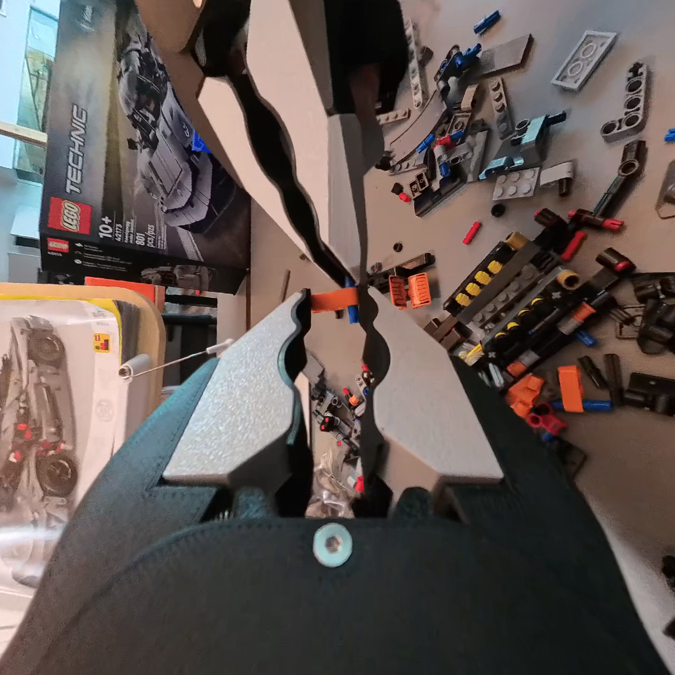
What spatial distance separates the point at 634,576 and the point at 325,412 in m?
0.22

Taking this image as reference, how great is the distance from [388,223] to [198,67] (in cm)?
18.2

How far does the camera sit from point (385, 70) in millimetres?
117

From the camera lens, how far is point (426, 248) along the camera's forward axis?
24.1cm

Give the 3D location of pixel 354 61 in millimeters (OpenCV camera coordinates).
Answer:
(6, -96, 105)

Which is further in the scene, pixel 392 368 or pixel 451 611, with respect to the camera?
pixel 392 368

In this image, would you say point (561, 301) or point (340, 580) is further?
point (561, 301)

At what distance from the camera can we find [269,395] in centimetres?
8.1

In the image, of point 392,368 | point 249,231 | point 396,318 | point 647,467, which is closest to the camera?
point 392,368

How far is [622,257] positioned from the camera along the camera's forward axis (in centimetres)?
13.3

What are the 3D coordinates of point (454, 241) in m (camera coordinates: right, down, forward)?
(0.083, -0.069, 0.222)

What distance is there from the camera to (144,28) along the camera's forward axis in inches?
17.54

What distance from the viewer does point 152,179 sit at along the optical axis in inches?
17.42

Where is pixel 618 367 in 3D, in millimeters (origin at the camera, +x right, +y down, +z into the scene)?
(132, 13, 149)

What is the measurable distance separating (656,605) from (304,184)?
23.1 cm

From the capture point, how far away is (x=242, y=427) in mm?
73

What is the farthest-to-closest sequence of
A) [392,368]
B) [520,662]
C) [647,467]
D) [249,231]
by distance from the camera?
[249,231] > [647,467] > [392,368] > [520,662]

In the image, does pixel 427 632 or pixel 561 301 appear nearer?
pixel 427 632

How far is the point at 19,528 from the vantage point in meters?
0.28

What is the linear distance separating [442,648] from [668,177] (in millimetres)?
197

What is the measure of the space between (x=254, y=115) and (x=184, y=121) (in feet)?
1.55

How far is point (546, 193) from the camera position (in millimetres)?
177

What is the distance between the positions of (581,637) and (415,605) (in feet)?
0.07
